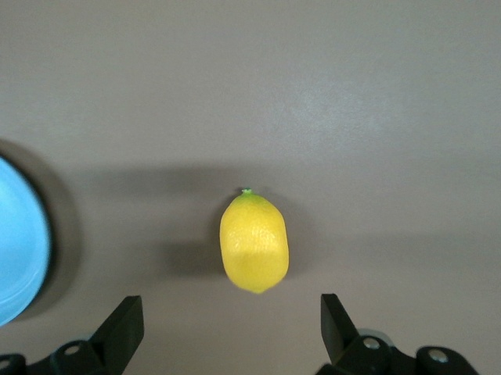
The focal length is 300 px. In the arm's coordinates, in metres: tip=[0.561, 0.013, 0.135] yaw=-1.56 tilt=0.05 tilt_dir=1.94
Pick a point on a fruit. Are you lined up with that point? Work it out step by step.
Fruit: at (254, 243)
Spot straight below the gripper: (242, 247)
Gap right in the image ≈ 0.009 m
Gap up in the image ≈ 0.004 m
Image right, in the arm's axes = (cos(yaw), sin(yaw)) = (cos(-1.56), sin(-1.56)) = (0.011, -1.000)
Image up, in the arm's axes = (-sin(yaw), cos(yaw)) = (1.000, 0.011)
Move = gap right × image right + gap up × image up = 0.009 × (0.011, -1.000) + 0.004 × (1.000, 0.011) = (0.004, -0.009) m
New position = tip + move = (0.561, 0.013) + (0.004, -0.009) = (0.565, 0.004) m
Distance to move = √(0.004² + (-0.009)²) = 0.010 m
Lined up (within 0.02 m)? 0.010 < 0.02, so yes
